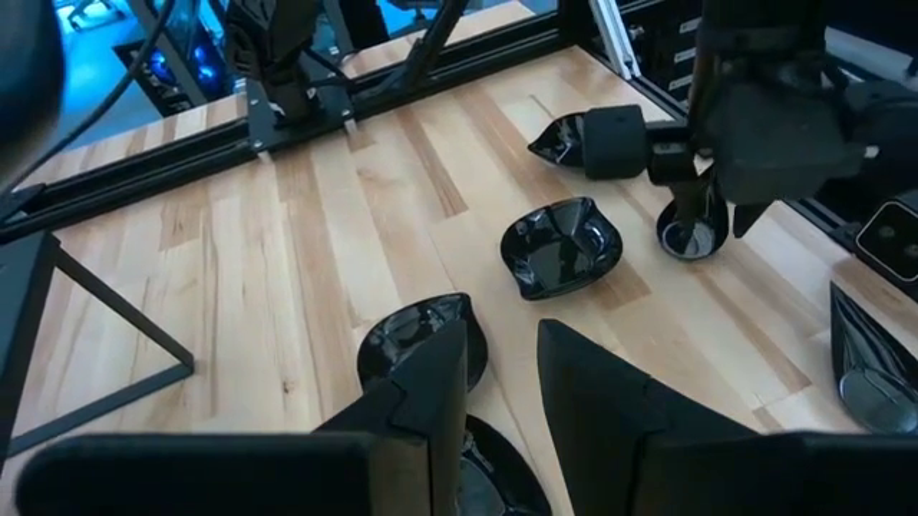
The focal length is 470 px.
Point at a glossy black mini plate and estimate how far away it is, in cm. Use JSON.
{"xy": [562, 242], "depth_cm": 36.0}
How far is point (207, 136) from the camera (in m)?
0.575
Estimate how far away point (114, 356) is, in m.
0.397
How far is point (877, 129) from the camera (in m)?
0.246
